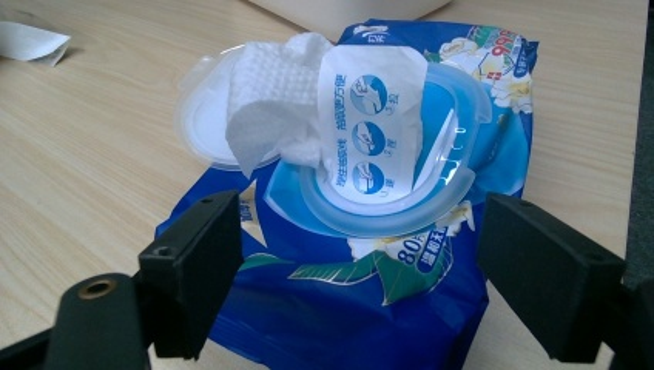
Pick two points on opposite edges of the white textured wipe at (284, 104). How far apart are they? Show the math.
Actual size ≈ 3.5 cm
Opposite edges: (228, 99), (317, 108)
Size in pixels = √((317 - 228)² + (108 - 99)²) = 89 px
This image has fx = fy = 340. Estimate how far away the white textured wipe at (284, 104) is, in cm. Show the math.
Depth = focal length × actual size / size in pixels = 340 × 3.5 / 89 = 13.4 cm
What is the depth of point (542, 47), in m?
0.278
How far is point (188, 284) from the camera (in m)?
0.066
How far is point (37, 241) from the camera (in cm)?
18.6
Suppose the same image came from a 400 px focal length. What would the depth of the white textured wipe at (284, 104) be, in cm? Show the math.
Depth = focal length × actual size / size in pixels = 400 × 3.5 / 89 = 15.7 cm
